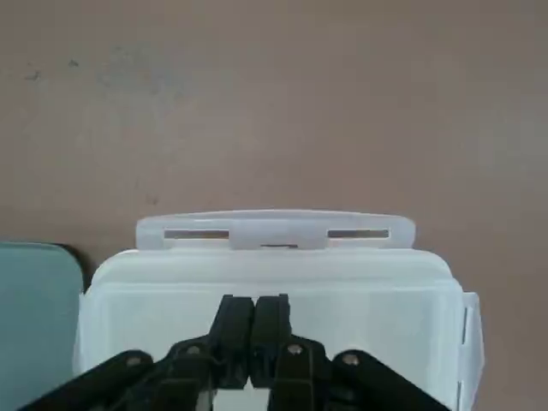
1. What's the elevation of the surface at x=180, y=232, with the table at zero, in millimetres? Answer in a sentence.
It's 114 mm up.
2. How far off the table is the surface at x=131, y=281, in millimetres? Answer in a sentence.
It's 116 mm up.
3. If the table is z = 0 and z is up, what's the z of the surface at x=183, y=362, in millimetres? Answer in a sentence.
It's 215 mm up.
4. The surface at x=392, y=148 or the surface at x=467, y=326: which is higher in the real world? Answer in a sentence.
It's the surface at x=467, y=326.
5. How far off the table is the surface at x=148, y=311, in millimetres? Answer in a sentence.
Its height is 114 mm.
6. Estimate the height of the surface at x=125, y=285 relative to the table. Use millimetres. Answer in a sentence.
Its height is 116 mm.
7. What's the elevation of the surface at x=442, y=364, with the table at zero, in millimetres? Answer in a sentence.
Its height is 115 mm.
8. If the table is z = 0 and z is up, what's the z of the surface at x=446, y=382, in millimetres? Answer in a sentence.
Its height is 115 mm.
